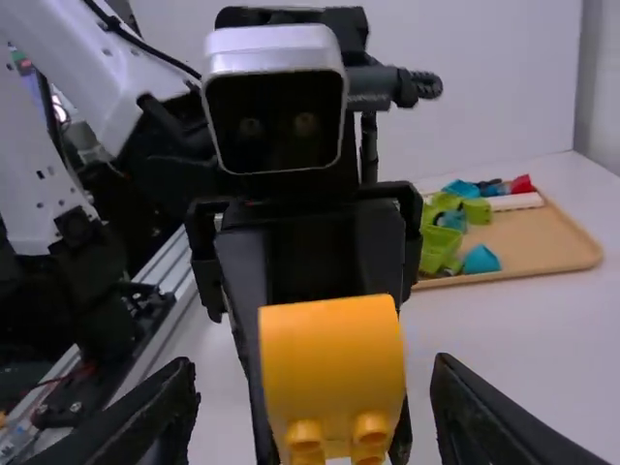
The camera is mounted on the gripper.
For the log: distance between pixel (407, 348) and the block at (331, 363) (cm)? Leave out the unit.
34
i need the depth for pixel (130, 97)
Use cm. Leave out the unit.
23
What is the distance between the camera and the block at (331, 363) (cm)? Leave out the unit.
8
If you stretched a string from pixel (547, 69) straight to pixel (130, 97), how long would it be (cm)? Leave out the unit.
72
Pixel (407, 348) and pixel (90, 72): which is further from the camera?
pixel (407, 348)
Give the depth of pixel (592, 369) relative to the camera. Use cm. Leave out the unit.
33
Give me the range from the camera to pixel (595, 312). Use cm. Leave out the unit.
38
